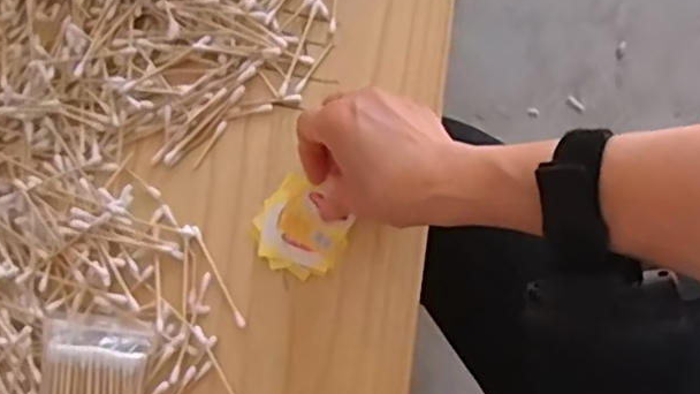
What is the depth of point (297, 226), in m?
0.48
